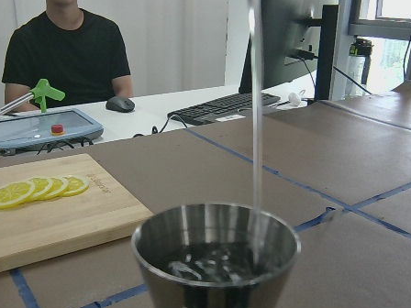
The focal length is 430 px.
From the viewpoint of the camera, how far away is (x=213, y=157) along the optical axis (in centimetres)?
71.8

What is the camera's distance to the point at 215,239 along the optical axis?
0.149 meters

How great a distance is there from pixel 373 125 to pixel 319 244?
52.8 cm

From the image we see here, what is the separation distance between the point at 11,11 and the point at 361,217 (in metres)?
2.337

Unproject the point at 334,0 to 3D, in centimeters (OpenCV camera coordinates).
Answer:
(37.4, -44.8, 127.4)

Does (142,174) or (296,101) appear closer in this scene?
(142,174)

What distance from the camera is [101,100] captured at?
1.750 meters

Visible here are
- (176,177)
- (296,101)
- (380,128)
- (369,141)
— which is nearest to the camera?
(176,177)

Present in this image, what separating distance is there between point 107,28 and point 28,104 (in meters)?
0.582

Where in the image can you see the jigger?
(217, 279)

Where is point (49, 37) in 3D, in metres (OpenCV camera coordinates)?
(-0.608, -0.458, 1.644)

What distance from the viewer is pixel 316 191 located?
608 millimetres

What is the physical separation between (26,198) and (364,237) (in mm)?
395

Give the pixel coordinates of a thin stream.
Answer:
[257,104]

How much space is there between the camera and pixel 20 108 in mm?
1293

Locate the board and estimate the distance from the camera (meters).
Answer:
(33, 229), 0.446 meters

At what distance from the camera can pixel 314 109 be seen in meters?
1.035

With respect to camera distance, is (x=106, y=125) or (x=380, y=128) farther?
(x=106, y=125)

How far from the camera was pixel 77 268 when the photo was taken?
0.415 metres

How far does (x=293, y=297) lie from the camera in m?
0.389
